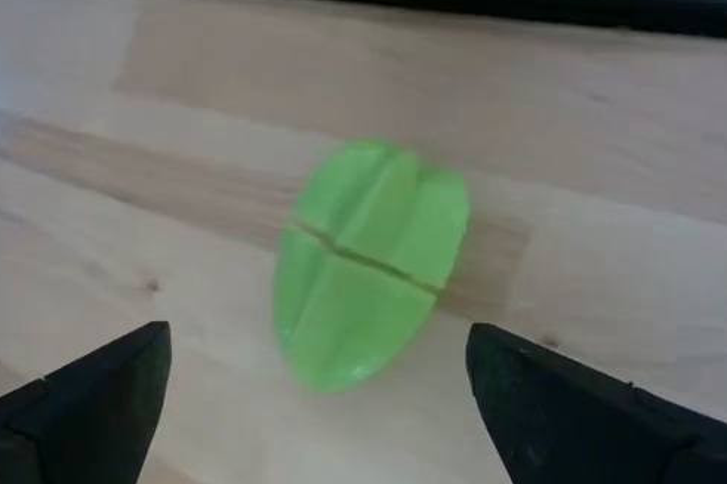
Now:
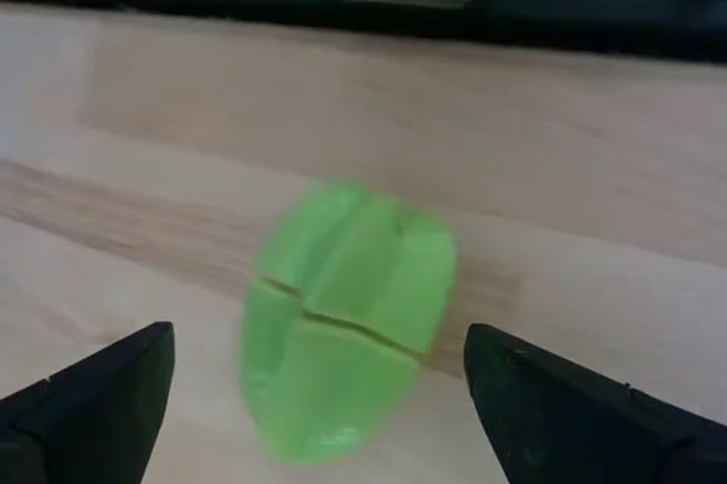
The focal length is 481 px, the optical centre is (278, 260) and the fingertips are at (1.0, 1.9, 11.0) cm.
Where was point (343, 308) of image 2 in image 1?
[369, 252]
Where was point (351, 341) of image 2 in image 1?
[375, 281]
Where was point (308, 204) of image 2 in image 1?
[339, 156]
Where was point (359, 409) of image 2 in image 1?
[379, 341]
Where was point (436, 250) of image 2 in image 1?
[453, 199]
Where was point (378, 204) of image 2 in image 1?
[402, 157]
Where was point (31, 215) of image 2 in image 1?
[74, 175]
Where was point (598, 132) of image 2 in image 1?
[604, 99]
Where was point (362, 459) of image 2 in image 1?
[382, 383]
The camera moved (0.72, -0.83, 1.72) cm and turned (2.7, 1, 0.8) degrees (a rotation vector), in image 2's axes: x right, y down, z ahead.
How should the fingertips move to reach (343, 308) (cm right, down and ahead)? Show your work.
In image 1: (369, 252)
Lens distortion: small
Without the rotation = (369, 252) rotated by (-2.7, -1, -0.8) degrees = (360, 273)
Disparity in y = 273 − 308 = -35 px
Pixels from centre = 273 − 260 = 13 px
Depth = (focal length × move down − pixels from centre × move ahead) / disparity = (481 × (-0.83) − 13 × 1.72) / (-35) = (-399.23 − 22.36) / (-35) = -421.59 / (-35) = 12.0 cm
Right of the camera = (x − centre x) × depth / focal length = (343 − 278) × 12.0 / 481 = 1.6 cm
Down from the camera = (y − centre y) × depth / focal length = (308 − 260) × 12.0 / 481 = 1.2 cm
Offset = (right, down, depth) − fingertips = (1.6, 1.2, 12.0) − (1.0, 1.9, 11.0) = (0.6, -0.7, 1.0) cm
Would closing now pinch that exact spot? maybe
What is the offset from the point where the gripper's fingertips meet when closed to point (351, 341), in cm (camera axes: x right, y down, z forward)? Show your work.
In image 1: (375, 281)
Lens distortion: small
Without the rotation = (375, 281) rotated by (-2.7, -1, -0.8) degrees = (367, 302)
Disparity in y = 302 − 341 = -39 px
Pixels from centre = 302 − 260 = 42 px
Depth = (focal length × move down − pixels from centre × move ahead) / disparity = (481 × (-0.83) − 42 × 1.72) / (-39) = (-399.23 − 72.24) / (-39) = -471.47 / (-39) = 12.1 cm
Right of the camera = (x − centre x) × depth / focal length = (351 − 278) × 12.1 / 481 = 1.8 cm
Down from the camera = (y − centre y) × depth / focal length = (341 − 260) × 12.1 / 481 = 2.0 cm
Offset = (right, down, depth) − fingertips = (1.8, 2.0, 12.1) − (1.0, 1.9, 11.0) = (0.8, 0.1, 1.1) cm
Would closing now pinch that exact spot? maybe
